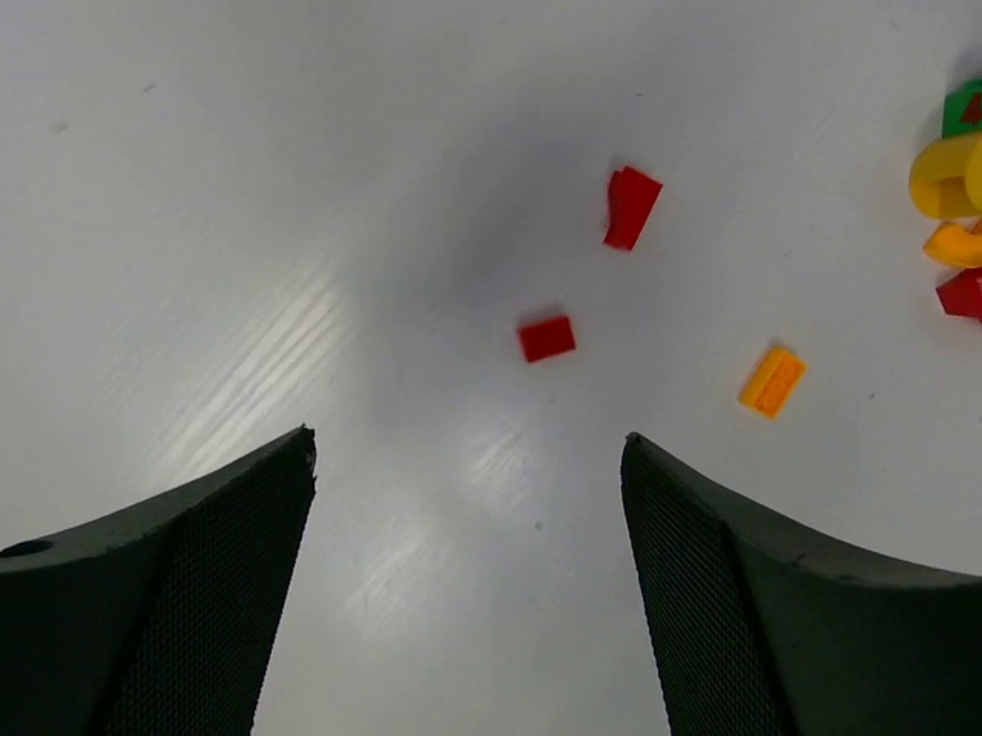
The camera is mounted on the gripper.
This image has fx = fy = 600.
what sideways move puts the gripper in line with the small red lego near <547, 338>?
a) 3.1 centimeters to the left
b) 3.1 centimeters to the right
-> b
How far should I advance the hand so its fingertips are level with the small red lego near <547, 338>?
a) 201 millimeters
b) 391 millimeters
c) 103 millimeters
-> c
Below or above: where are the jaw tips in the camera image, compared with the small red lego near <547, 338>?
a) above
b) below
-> b
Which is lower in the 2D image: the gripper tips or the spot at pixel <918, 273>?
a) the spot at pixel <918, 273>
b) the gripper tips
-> b
